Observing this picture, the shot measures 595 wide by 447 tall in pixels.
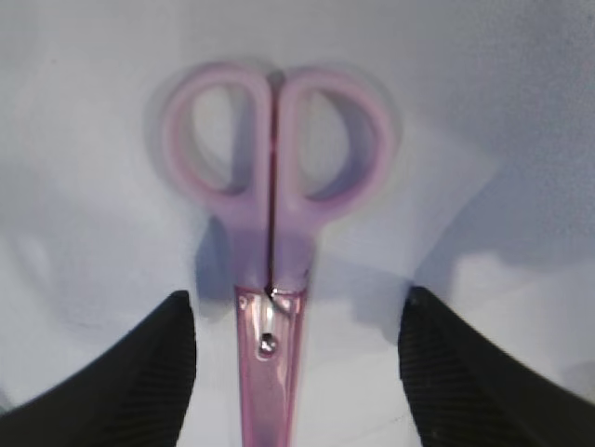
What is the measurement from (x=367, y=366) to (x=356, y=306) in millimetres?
20

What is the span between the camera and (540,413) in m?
0.066

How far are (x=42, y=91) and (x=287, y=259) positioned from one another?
0.069 m

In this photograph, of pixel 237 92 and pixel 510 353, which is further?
pixel 510 353

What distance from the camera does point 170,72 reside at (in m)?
0.101

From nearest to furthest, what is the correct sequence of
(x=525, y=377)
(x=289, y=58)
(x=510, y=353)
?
(x=525, y=377)
(x=289, y=58)
(x=510, y=353)

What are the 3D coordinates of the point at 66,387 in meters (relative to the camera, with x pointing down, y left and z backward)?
(0.030, 0.039, -0.076)

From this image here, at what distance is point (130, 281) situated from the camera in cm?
12.4

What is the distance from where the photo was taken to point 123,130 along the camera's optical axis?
10.7cm

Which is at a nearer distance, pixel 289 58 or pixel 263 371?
pixel 289 58

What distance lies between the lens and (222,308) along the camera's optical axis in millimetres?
124

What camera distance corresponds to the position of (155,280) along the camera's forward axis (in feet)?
0.404

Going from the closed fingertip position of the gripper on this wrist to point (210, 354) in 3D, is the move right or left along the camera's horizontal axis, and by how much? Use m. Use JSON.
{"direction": "left", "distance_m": 0.024}

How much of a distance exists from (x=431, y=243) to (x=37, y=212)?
0.328 ft

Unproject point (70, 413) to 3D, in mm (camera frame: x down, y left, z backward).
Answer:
(31, 34, -68)

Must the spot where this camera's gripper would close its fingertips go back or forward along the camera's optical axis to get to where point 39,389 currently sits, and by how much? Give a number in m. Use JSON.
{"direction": "forward", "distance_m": 0.022}

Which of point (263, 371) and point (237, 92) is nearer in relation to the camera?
point (237, 92)

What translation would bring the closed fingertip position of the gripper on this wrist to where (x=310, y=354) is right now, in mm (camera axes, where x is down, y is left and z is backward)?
(16, -4, -7)

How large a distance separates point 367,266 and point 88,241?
7.3cm

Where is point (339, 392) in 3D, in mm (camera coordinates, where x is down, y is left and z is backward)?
(54, -12, -133)

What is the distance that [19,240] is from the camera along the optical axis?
4.80 inches

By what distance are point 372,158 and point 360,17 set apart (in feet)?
0.098

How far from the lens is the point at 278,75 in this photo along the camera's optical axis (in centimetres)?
9.9

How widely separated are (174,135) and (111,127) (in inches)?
0.60

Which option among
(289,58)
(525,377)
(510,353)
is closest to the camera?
(525,377)

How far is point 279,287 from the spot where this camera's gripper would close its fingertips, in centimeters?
0.8

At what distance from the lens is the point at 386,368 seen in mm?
128
